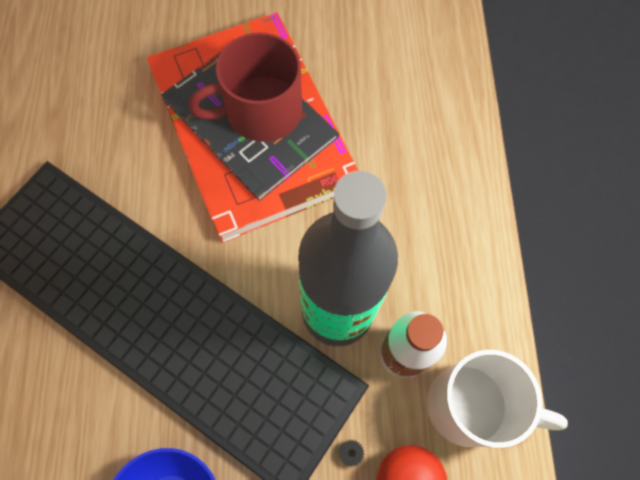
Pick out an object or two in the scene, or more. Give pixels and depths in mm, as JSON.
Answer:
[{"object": "mug", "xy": [256, 79], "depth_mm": 669}, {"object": "gear", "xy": [357, 455], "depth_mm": 557}]

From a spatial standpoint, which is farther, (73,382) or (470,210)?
(470,210)

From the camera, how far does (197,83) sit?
0.670 meters

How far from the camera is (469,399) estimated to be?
1.916 feet

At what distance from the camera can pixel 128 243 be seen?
0.624m

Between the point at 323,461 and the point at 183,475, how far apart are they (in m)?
0.134

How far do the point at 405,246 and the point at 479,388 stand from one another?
166mm

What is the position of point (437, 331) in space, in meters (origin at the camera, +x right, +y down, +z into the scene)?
(0.098, 0.076, 0.487)

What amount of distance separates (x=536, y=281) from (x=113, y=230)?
109.2 centimetres

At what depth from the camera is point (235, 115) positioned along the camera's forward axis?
0.611 m

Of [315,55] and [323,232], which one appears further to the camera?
[315,55]

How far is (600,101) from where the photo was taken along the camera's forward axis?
5.208 ft

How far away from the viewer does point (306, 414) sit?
0.565m

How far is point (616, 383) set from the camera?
1.336 m

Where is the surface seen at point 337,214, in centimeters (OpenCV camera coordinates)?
(1.0, -1.5, 34.0)

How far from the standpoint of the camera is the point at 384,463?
529 millimetres

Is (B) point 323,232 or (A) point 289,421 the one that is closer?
(B) point 323,232

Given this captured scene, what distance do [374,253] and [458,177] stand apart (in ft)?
1.020
